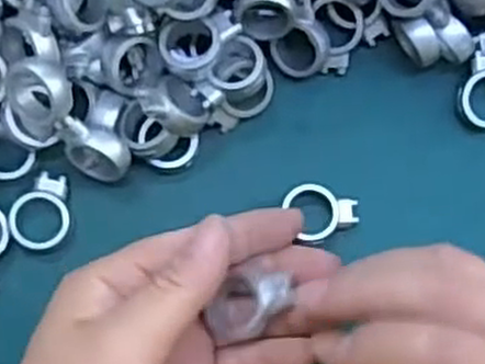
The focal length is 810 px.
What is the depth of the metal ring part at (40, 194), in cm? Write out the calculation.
Edge pixels: (43, 171), (43, 251)
Physical span ≈ 3.4 cm
Span in pixels = 251 - 171 = 80 px
Depth = focal length × physical span / span in pixels = 810 × 3.4 / 80 = 34.4 cm
